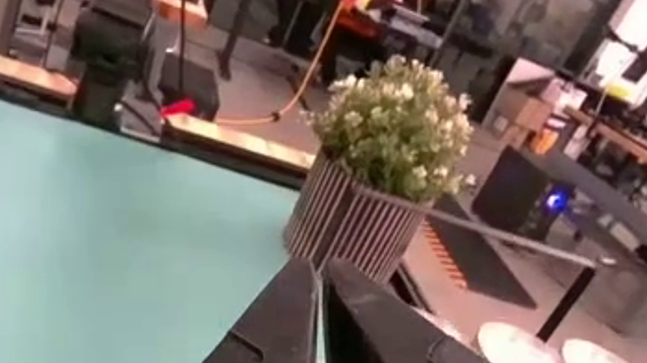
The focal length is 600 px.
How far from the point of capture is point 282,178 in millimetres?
824

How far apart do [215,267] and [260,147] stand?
10.66 inches

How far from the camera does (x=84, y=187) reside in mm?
618

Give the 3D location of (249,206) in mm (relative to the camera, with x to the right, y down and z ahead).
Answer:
(-94, 31, 754)

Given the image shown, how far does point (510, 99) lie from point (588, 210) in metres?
1.296

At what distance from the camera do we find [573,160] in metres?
3.663

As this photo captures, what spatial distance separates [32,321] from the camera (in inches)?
16.59

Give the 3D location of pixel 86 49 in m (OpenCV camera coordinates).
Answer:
(-0.264, -0.147, 0.652)

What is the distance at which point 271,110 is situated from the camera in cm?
356.6

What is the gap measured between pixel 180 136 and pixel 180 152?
24 mm

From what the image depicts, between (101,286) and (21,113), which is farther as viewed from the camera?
(21,113)

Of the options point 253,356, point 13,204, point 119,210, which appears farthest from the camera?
point 119,210

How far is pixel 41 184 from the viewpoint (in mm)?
589

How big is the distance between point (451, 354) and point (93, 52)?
66.3cm

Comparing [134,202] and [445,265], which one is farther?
[445,265]

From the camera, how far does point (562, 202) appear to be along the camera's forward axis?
11.174ft

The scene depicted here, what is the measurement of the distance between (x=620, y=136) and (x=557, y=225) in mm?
590

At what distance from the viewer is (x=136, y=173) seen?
699 millimetres

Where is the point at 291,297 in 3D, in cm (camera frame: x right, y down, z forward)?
(-0.5, 1.7, 8.8)

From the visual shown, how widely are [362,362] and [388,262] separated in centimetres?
55.8

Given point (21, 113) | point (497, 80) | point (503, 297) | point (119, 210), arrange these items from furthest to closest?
point (497, 80) → point (503, 297) → point (21, 113) → point (119, 210)

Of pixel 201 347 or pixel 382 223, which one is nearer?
pixel 201 347

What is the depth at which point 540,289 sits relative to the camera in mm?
3051
